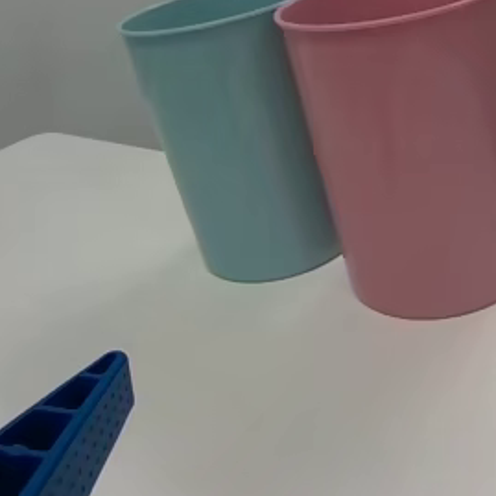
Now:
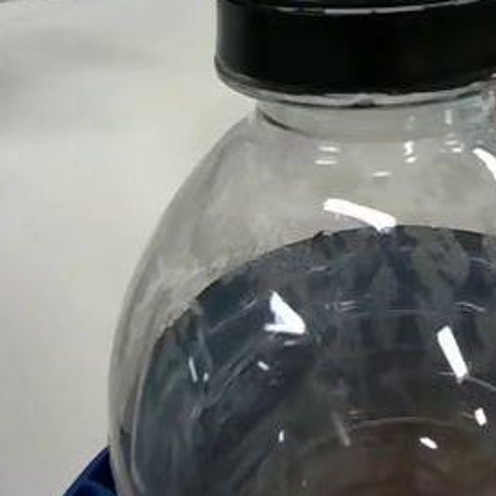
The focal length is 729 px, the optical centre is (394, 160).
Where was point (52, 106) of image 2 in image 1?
out of view
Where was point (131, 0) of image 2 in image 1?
out of view
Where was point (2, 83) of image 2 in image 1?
out of view
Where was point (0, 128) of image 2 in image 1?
out of view
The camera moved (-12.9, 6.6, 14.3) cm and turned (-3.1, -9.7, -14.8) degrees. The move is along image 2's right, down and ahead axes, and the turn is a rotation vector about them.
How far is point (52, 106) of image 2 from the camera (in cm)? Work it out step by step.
In image 1: out of view, so can't triangulate
Estimated depth ≈ 54.5 cm
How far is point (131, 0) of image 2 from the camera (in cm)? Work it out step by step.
In image 1: out of view, so can't triangulate
Estimated depth ≈ 84.1 cm
